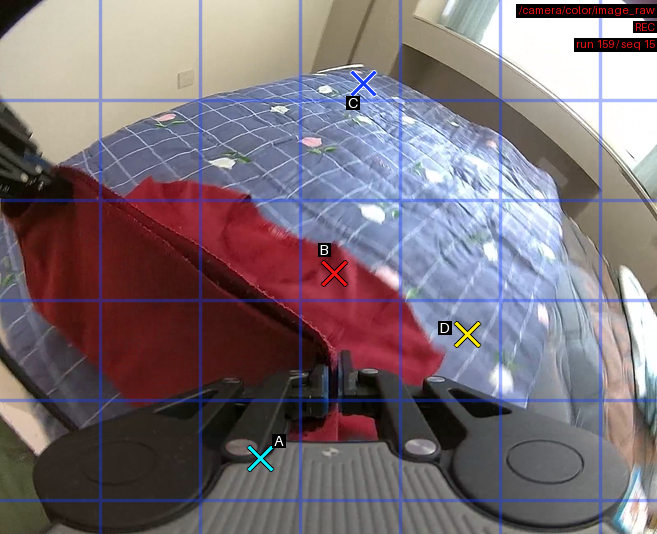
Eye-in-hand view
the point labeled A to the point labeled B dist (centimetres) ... 36.8
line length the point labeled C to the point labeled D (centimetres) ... 94.9
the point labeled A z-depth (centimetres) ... 5.4
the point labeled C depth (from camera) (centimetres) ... 92.4
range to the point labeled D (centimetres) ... 43.9
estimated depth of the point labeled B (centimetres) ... 41.8
